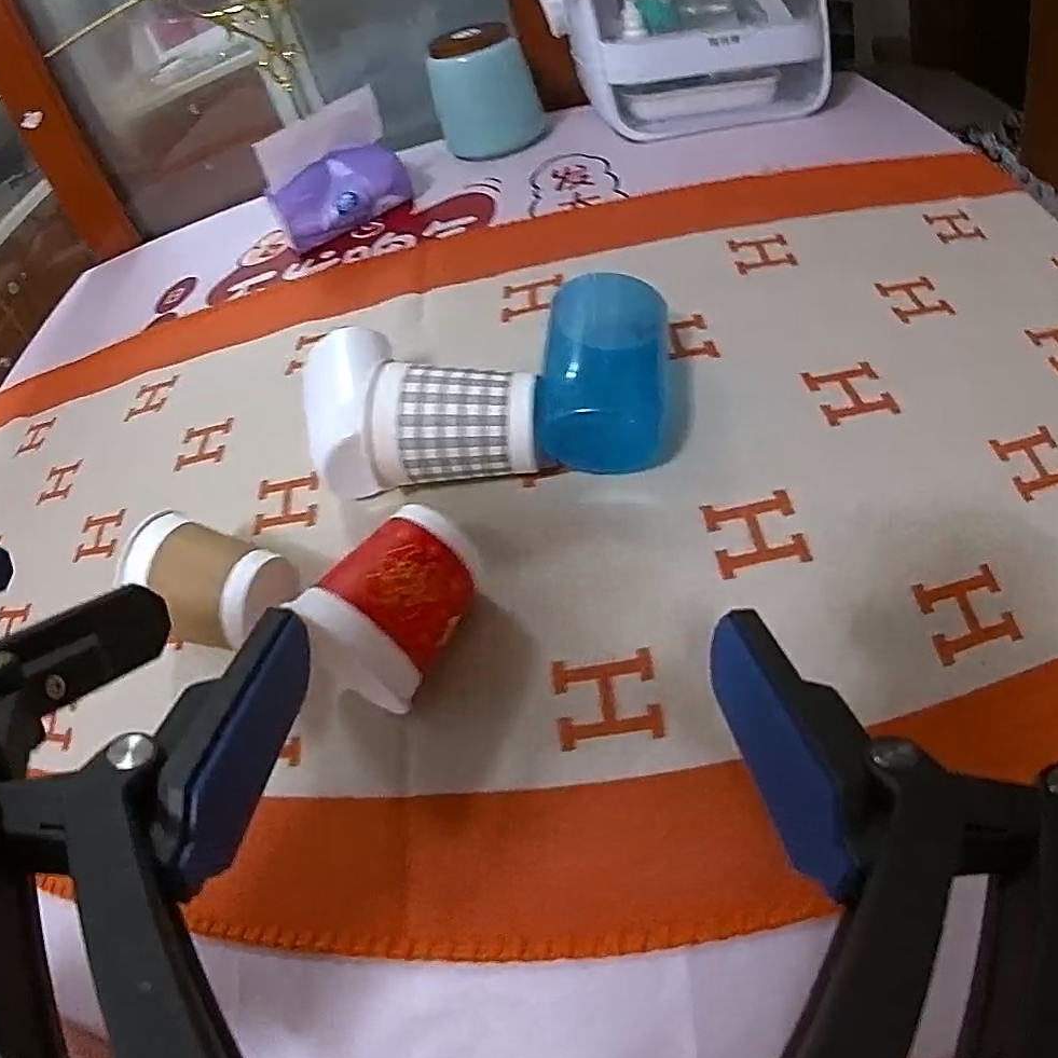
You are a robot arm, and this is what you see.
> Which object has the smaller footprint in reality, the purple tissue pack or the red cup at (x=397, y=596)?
the red cup
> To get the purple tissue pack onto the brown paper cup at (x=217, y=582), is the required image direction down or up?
down
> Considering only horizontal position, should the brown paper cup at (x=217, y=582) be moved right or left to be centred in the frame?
right
